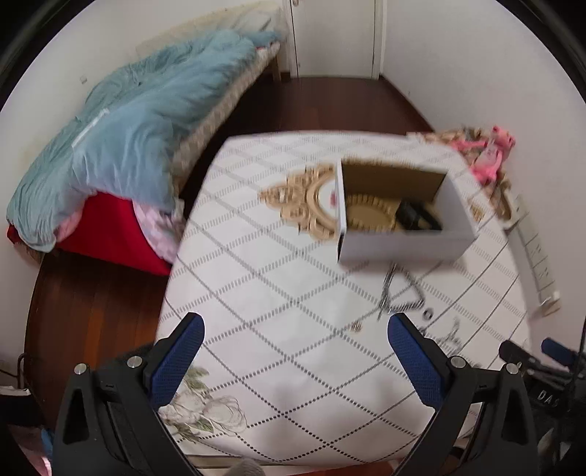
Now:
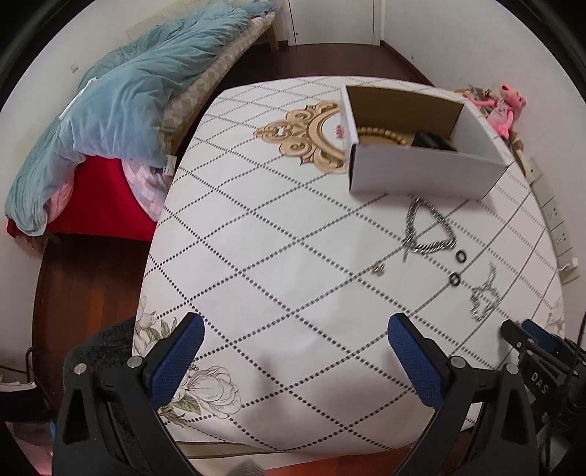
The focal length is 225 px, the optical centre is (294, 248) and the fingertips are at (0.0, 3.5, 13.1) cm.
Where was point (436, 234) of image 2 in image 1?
[407, 296]
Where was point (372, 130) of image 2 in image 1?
[362, 198]
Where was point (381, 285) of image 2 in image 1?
[358, 339]
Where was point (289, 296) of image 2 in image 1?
[285, 345]
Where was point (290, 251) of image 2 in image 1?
[288, 310]
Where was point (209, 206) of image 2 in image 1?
[220, 265]
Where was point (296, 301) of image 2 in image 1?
[291, 349]
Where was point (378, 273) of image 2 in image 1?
[357, 329]
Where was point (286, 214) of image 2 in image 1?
[285, 277]
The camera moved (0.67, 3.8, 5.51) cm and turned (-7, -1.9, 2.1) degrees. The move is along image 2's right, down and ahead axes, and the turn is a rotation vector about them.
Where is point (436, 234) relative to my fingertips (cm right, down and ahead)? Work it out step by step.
Same point in image 1: (407, 296)
Lens distortion: too large to triangulate
Estimated depth ≈ 19.9 cm
Right of the camera ≈ 14.7 cm
Down from the camera ≈ -1.5 cm
From the fingertips = (right, down, depth) − fingertips = (14.7, -1.5, 19.9) − (0.0, 3.5, 13.1) = (14.7, -5.0, 6.8) cm
Would the fingertips close on that exact spot? no
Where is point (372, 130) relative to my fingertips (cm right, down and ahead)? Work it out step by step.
Same point in image 1: (362, 198)
Lens distortion: too large to triangulate
Estimated depth ≈ 25.6 cm
Right of the camera ≈ 10.4 cm
Down from the camera ≈ -15.7 cm
From the fingertips = (right, down, depth) − fingertips = (10.4, -15.7, 25.6) − (0.0, 3.5, 13.1) = (10.4, -19.2, 12.5) cm
Would the fingertips close on that exact spot? no
